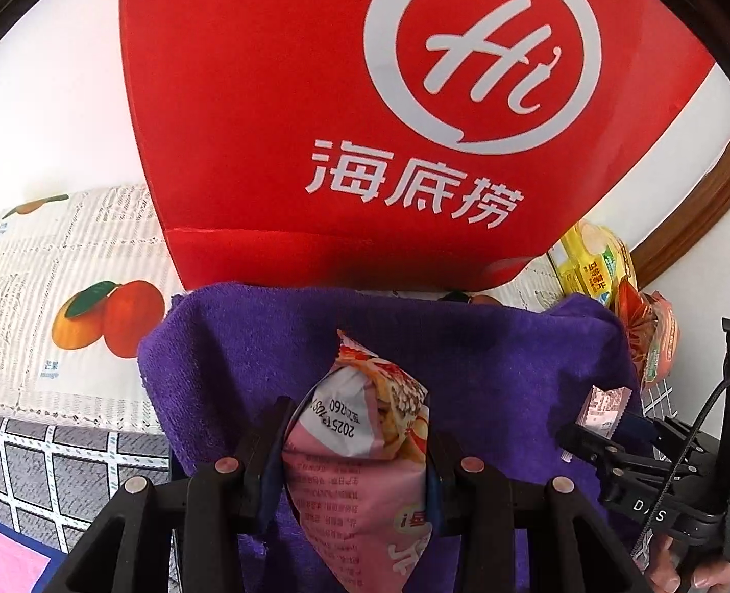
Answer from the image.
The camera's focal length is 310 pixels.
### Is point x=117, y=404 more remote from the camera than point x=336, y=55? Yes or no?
Yes

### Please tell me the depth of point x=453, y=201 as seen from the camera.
Depth: 0.131 metres.

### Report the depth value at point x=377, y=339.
That's 0.154 metres.

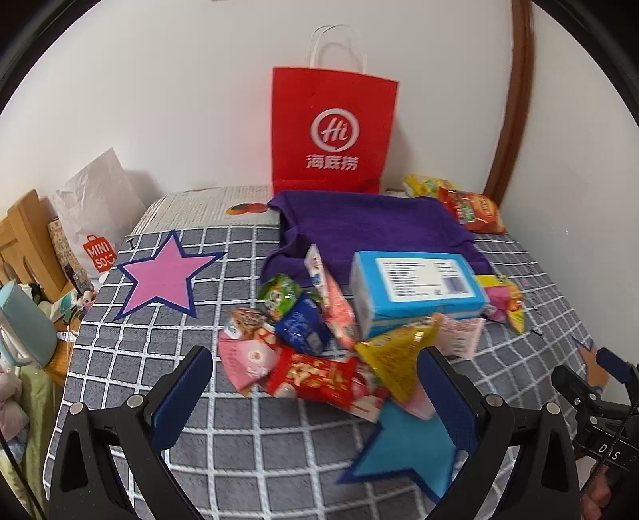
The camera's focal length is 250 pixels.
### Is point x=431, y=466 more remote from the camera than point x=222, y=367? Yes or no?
No

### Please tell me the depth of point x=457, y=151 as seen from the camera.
Depth: 0.548 metres.

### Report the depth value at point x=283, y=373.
That's 0.195 metres.

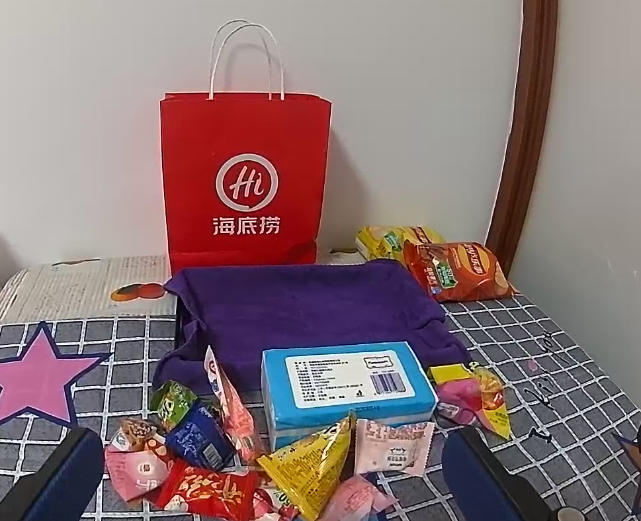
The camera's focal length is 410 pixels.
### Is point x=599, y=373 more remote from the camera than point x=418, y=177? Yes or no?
No

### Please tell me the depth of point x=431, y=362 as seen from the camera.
Depth: 0.448 metres.

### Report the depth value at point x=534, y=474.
That's 0.332 metres.

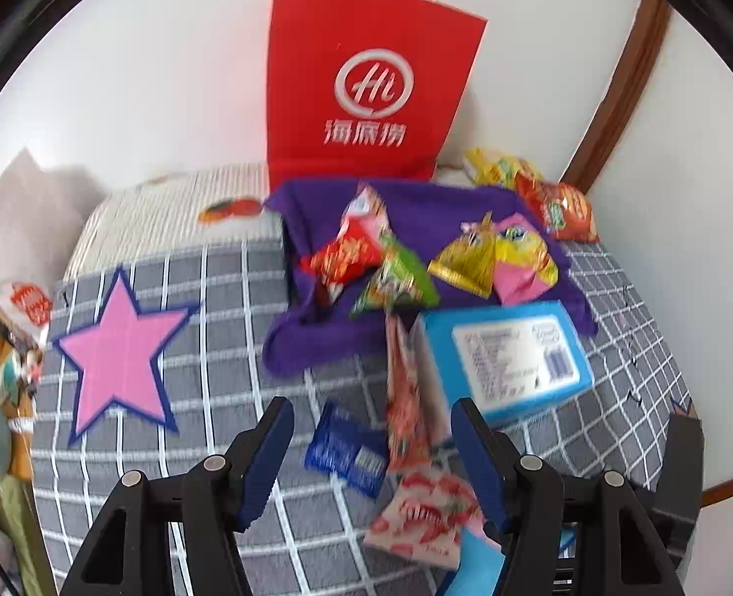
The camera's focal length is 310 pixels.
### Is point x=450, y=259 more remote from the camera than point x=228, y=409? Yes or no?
Yes

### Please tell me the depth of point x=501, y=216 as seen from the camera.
Depth: 0.391 metres.

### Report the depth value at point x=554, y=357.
That's 0.210 metres.

